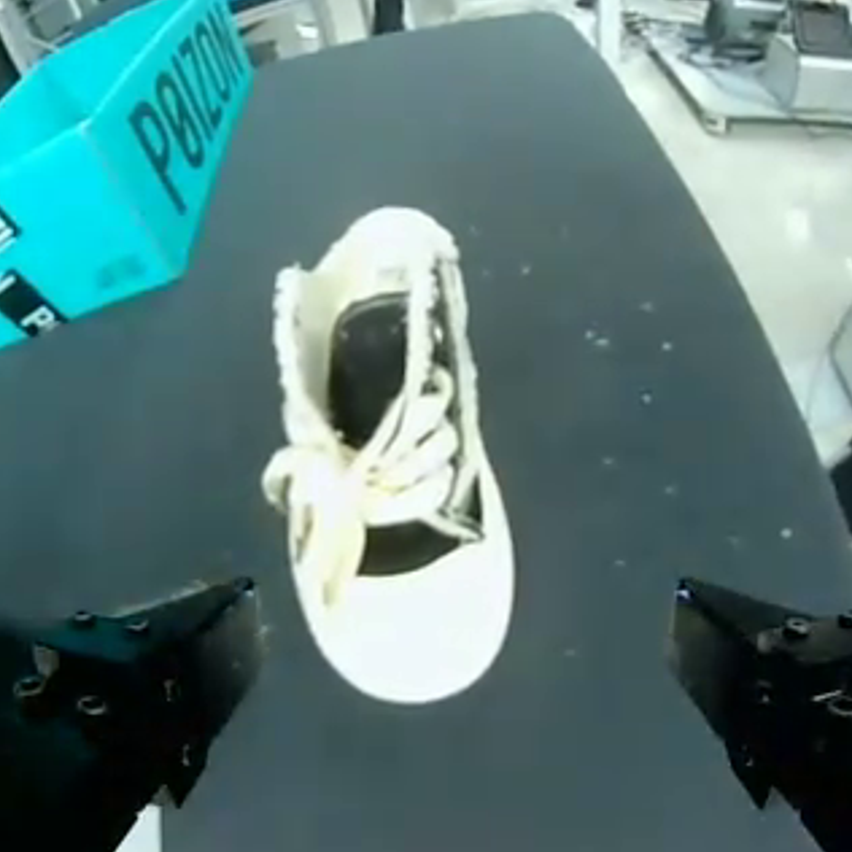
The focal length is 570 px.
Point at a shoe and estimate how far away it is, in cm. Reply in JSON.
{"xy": [394, 462], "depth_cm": 20.6}
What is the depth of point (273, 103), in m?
0.558
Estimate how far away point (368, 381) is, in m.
0.240
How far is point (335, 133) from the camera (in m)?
0.491
